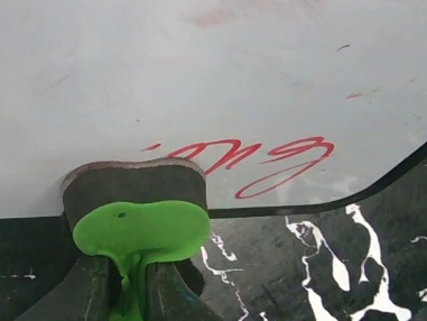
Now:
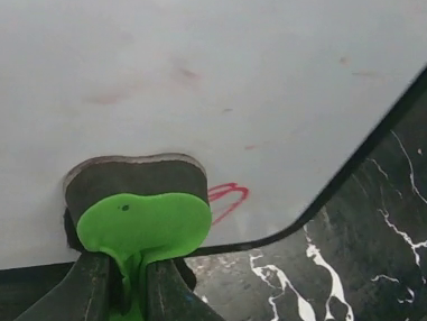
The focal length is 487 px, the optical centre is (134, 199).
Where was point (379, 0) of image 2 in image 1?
out of view
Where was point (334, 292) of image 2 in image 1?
[371, 253]
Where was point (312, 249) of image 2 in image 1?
[351, 206]
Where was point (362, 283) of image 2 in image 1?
[401, 244]
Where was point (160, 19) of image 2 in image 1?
out of view
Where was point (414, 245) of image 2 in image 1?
out of view
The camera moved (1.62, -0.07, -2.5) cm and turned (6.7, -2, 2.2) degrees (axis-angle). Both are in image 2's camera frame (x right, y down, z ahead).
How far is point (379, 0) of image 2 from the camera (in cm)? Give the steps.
Match in image 1: out of view, so can't triangulate
Estimated depth ≈ 9.8 cm
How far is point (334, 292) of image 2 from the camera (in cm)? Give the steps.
Match in image 1: (371, 253)
Lens distortion: small
With the camera's turn undone = (371, 253) rotated by (-6.7, 2, -2.2) degrees = (400, 303)
Parallax in x = 400 - 334 = 66 px
Pixels from centre = 400 - 134 = 266 px
Depth = (focal length × move right - pixels from centre × move ahead) / parallax = (487 × 1.62 - 266 × (-2.5)) / 66 = (788.94 - (-665)) / 66 = 1453.94 / 66 = 22.0 cm
